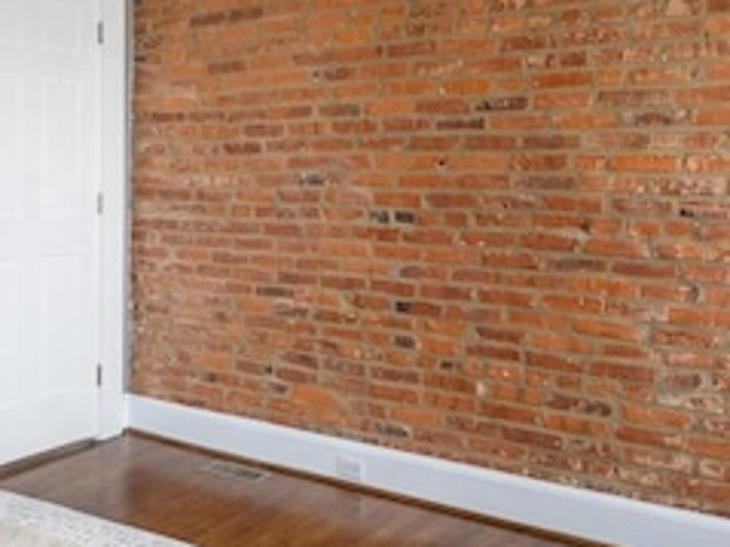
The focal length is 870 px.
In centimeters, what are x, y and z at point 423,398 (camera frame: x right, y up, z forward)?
(19, -44, 330)

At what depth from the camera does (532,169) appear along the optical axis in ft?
9.88

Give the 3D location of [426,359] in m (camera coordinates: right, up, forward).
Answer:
(0.20, -0.30, 3.28)

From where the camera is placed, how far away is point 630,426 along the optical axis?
2952 millimetres

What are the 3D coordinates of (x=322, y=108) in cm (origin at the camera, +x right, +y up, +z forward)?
(-18, 66, 339)

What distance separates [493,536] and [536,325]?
2.33 ft

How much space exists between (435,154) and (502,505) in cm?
123

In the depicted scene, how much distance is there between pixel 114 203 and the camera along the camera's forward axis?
3843 millimetres

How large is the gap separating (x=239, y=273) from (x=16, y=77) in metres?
1.23

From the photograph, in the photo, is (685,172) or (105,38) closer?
(685,172)

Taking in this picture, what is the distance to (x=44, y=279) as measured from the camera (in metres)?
3.54

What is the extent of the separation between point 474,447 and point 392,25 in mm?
1544

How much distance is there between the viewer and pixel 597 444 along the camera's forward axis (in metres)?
3.01

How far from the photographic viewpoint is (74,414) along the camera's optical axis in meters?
3.73

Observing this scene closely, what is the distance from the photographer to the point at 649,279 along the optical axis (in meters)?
2.87

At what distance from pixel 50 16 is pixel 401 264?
5.85 ft

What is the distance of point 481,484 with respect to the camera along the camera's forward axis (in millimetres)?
3211

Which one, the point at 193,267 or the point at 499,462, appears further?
the point at 193,267

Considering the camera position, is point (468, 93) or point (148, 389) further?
point (148, 389)

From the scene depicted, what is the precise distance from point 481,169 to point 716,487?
119 cm

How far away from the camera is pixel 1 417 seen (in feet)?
11.1
